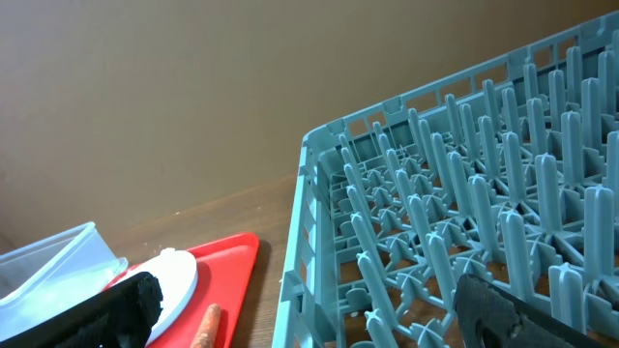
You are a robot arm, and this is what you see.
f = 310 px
The in-plane displacement between the gripper axis and the carrot amounts to 111 mm to the left and 223 mm down.
The forward offset of the red tray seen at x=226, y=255 from the gripper's fingertips along the approach axis is 314 mm.
The remaining forward travel before the fingers are even with the carrot is 166 mm.
Taken left-right from the claw, the red tray is located 125 mm to the left.
